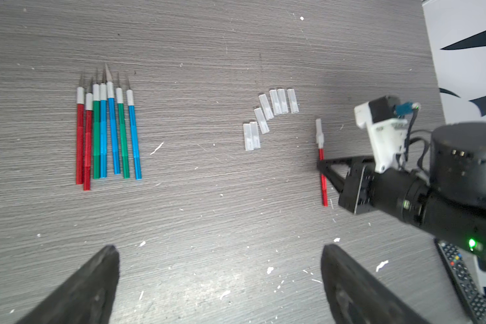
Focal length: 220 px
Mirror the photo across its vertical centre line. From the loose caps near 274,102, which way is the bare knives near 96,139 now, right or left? Right.
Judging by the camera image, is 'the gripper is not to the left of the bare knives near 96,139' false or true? True.
